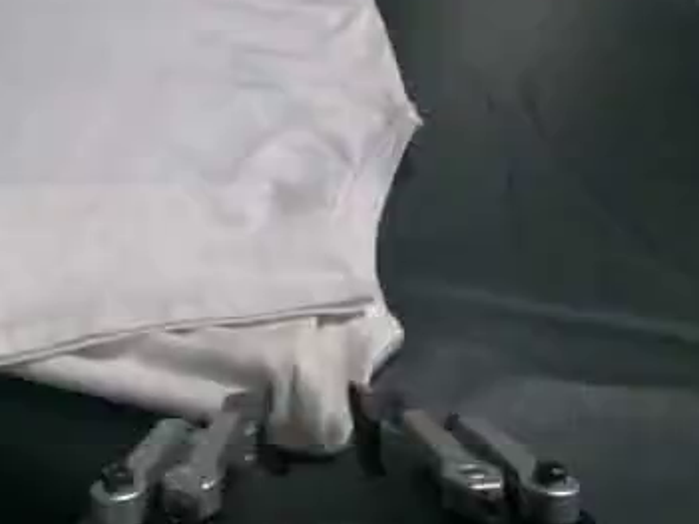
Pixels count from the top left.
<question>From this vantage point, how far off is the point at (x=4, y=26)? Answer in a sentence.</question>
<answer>The point at (x=4, y=26) sits 407 mm from the camera.</answer>
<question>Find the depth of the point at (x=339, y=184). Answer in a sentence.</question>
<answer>The point at (x=339, y=184) appears at a camera distance of 326 mm.</answer>
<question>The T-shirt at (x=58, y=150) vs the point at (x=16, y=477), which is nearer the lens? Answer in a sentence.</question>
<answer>In the comparison between the T-shirt at (x=58, y=150) and the point at (x=16, y=477), the closer to the camera is the point at (x=16, y=477).</answer>
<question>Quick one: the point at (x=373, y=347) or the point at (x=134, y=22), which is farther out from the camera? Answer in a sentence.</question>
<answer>In this photo, of the point at (x=134, y=22) and the point at (x=373, y=347), the more distant one is the point at (x=134, y=22).</answer>
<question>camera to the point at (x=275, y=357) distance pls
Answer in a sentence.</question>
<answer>From the lens, the point at (x=275, y=357) is about 237 mm away.</answer>
